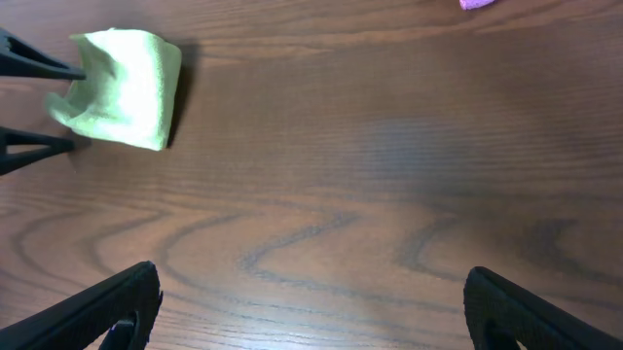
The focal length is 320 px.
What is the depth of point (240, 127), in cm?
33.8
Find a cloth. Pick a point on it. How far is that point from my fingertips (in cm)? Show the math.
Where the fingertips would meet: at (308, 289), depth ≈ 9.5 cm
Cloth: at (115, 106), depth ≈ 35.9 cm
Ahead = object depth - fingertip depth = 35.9 - 9.5 = 26.4 cm
Right of the fingertips ≈ -22.1 cm
Down from the fingertips ≈ -11.2 cm
Total distance = sqrt(ahead^2 + right^2 + down^2) = sqrt(26.4^2 + (-22.1)^2 + (-11.2)^2) = 36.2 cm
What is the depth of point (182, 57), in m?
0.40
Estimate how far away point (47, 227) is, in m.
0.37
